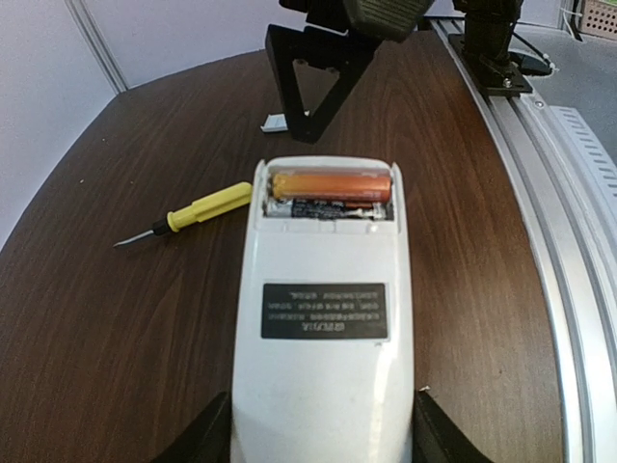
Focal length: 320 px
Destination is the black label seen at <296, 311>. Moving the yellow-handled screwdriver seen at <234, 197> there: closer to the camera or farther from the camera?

closer

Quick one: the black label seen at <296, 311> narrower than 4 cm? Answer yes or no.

yes

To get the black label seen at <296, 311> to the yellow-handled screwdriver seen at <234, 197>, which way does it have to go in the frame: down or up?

up

